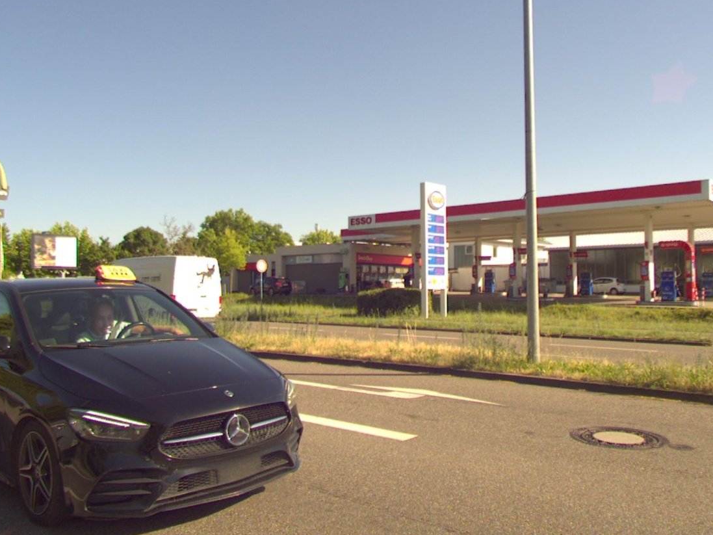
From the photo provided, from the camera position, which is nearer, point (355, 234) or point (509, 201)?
point (509, 201)

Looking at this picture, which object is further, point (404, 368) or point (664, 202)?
point (664, 202)

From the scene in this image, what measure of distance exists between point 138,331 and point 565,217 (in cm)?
3614

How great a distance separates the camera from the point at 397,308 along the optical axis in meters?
32.0

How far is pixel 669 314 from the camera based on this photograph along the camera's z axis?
93.8ft

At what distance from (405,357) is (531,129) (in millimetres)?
4050

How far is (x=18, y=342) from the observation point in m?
5.27

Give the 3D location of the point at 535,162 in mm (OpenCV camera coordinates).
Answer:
(2733, -1547, 9877)

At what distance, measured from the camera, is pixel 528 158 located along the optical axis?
9.90 m

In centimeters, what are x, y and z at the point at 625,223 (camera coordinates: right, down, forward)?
(1751, -281, 4222)

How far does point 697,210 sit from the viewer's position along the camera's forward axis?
36059 mm

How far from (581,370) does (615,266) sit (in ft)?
169

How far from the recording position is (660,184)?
106 feet

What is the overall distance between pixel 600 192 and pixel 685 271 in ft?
41.1

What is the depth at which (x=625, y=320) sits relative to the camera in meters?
29.4

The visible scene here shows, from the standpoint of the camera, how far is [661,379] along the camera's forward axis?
26.9ft

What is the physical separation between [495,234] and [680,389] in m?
42.8

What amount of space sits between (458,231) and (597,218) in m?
10.2

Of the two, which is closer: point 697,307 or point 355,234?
point 697,307

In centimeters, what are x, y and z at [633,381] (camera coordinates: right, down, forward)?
(358, 143, 839)

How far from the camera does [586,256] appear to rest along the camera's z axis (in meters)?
47.0

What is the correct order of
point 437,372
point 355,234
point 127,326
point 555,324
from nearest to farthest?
point 127,326 → point 437,372 → point 555,324 → point 355,234

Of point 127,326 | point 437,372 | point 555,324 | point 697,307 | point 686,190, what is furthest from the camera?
point 697,307
